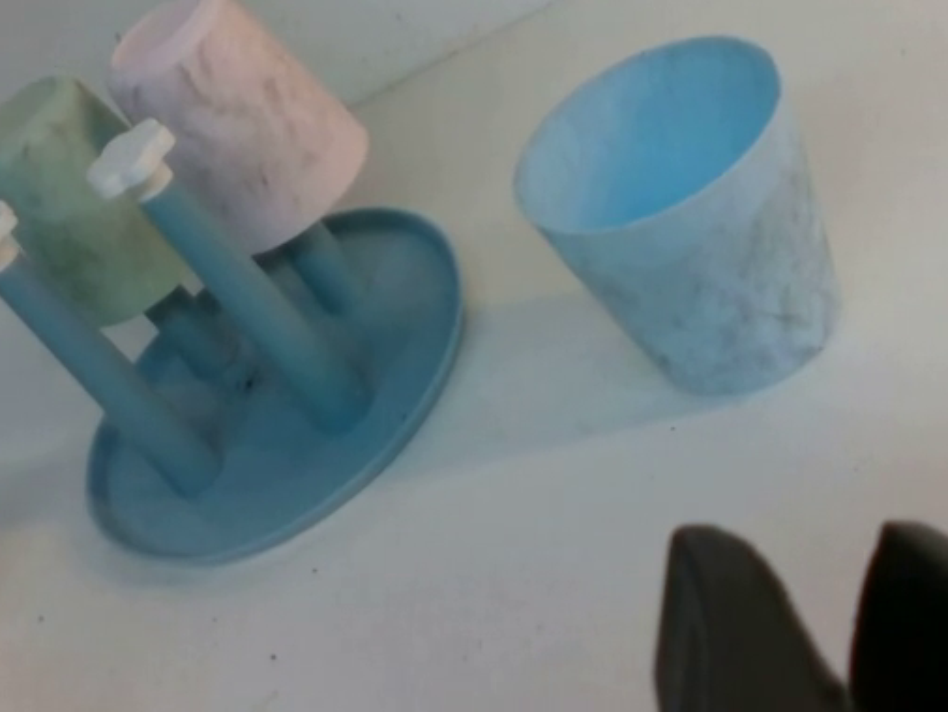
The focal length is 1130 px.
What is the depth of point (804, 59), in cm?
45.4
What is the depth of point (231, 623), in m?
0.412
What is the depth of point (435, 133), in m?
0.573
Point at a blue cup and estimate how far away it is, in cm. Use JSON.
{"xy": [684, 214], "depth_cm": 30.1}
